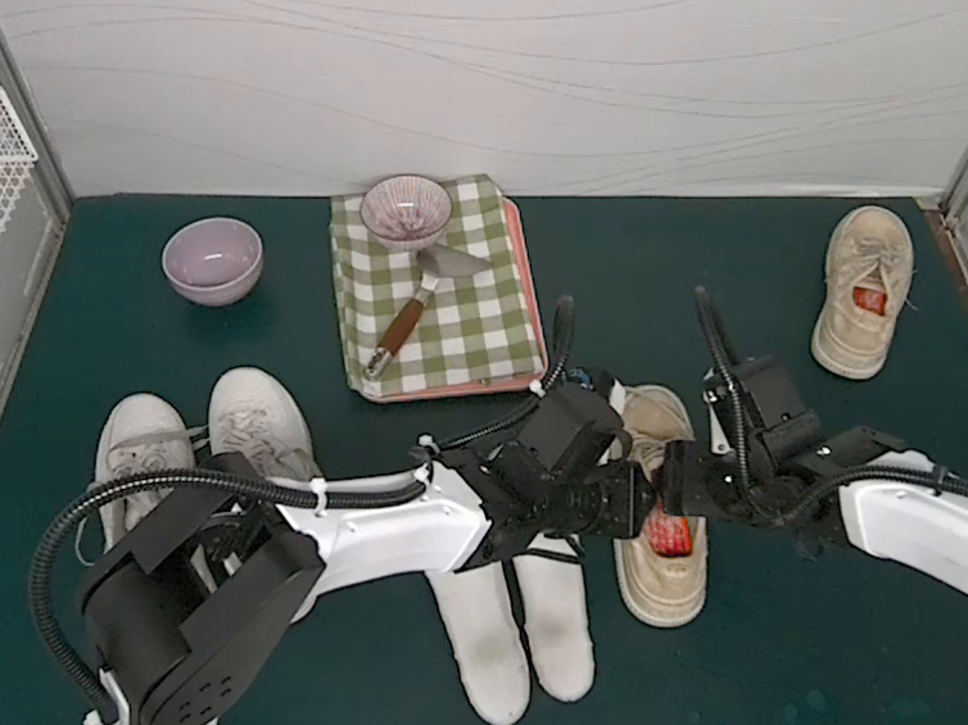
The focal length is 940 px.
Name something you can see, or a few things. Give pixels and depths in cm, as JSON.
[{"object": "green white checkered cloth", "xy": [475, 329], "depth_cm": 110.3}, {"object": "pink speckled bowl on cloth", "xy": [399, 209], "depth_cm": 119.2}, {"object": "metal spatula wooden handle", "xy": [437, 261], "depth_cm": 118.3}]
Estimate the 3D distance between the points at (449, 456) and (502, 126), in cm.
58.1
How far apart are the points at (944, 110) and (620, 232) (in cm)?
42.3
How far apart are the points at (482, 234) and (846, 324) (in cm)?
44.6
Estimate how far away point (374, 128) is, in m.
1.17
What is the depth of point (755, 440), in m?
0.73
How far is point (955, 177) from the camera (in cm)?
123.2
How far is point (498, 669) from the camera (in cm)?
85.2
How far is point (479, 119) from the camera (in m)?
1.16
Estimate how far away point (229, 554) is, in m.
0.54
